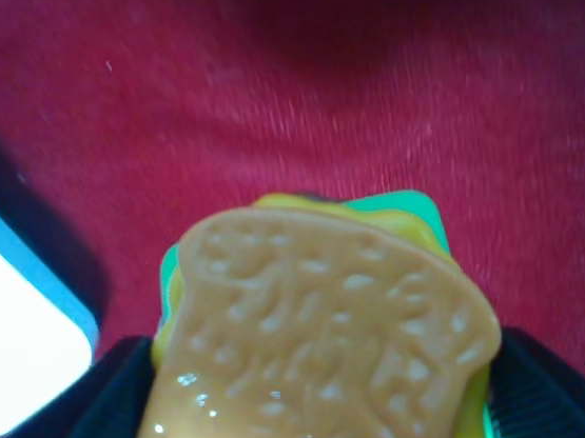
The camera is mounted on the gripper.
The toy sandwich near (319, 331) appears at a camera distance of 0.09 m.
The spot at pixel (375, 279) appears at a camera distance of 0.09 m.
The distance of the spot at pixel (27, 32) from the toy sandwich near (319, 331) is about 0.16 m.
